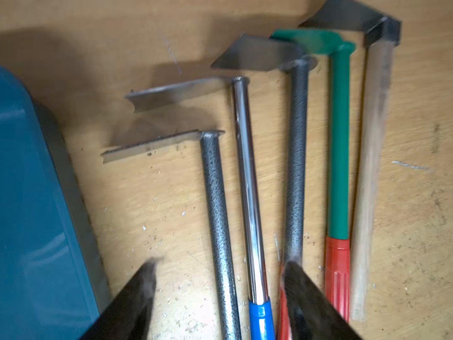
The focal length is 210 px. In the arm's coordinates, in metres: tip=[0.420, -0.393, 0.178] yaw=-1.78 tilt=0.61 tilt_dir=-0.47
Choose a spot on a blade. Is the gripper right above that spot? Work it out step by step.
Blade: at (257, 60)
Where the gripper would land: (189, 213)
Gap right in the picture ≈ 0.069 m
Gap up in the picture ≈ 0.157 m
Picture right, in the arm's axes = (cos(yaw), sin(yaw)) = (cos(-1.78), sin(-1.78)) = (-0.208, -0.978)
Picture up, in the arm's axes = (-sin(yaw), cos(yaw)) = (0.978, -0.208)
Move = gap right × picture right + gap up × picture up = 0.069 × (-0.208, -0.978) + 0.157 × (0.978, -0.208) = (0.139, -0.100) m
New position = tip + move = (0.420, -0.393) + (0.139, -0.100) = (0.559, -0.493) m
Distance to move = √(0.139² + (-0.100)²) = 0.171 m
Lined up (within 0.02 m)? 0.171 ≥ 0.02, so no
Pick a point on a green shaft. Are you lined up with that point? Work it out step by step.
Green shaft: at (340, 56)
Where the gripper would land: (189, 213)
Gap right in the picture ≈ 0.179 m
Gap up in the picture ≈ 0.175 m
Picture right, in the arm's axes = (cos(yaw), sin(yaw)) = (cos(-1.78), sin(-1.78)) = (-0.208, -0.978)
Picture up, in the arm's axes = (-sin(yaw), cos(yaw)) = (0.978, -0.208)
Move = gap right × picture right + gap up × picture up = 0.179 × (-0.208, -0.978) + 0.175 × (0.978, -0.208) = (0.134, -0.211) m
New position = tip + move = (0.420, -0.393) + (0.134, -0.211) = (0.554, -0.604) m
Distance to move = √(0.134² + (-0.211)²) = 0.250 m
Lined up (within 0.02 m)? 0.250 ≥ 0.02, so no
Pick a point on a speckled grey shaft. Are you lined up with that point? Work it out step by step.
Speckled grey shaft: at (297, 124)
Where the gripper would land: (189, 213)
Gap right in the picture ≈ 0.120 m
Gap up in the picture ≈ 0.095 m
Picture right, in the arm's axes = (cos(yaw), sin(yaw)) = (cos(-1.78), sin(-1.78)) = (-0.208, -0.978)
Picture up, in the arm's axes = (-sin(yaw), cos(yaw)) = (0.978, -0.208)
Move = gap right × picture right + gap up × picture up = 0.120 × (-0.208, -0.978) + 0.095 × (0.978, -0.208) = (0.068, -0.137) m
New position = tip + move = (0.420, -0.393) + (0.068, -0.137) = (0.488, -0.530) m
Distance to move = √(0.068² + (-0.137)²) = 0.153 m
Lined up (within 0.02 m)? 0.153 ≥ 0.02, so no
